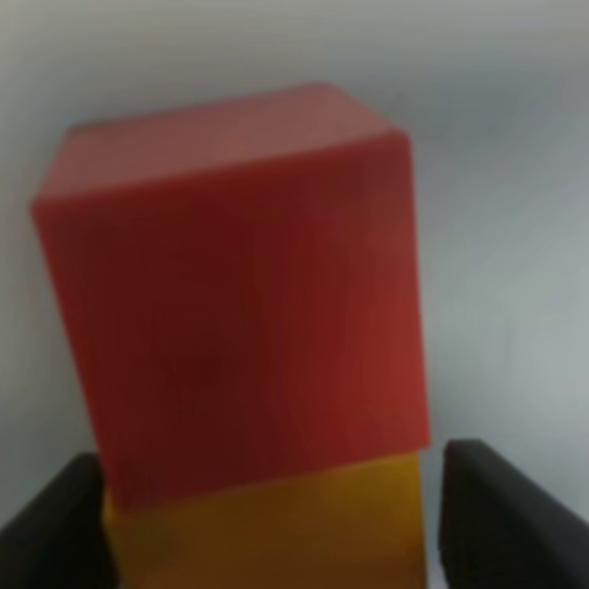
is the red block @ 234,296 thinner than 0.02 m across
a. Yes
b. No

b

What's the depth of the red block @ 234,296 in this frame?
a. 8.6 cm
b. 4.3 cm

a

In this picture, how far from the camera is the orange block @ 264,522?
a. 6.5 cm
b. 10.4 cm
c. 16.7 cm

b

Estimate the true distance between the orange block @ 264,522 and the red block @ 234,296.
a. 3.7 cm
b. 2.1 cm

a

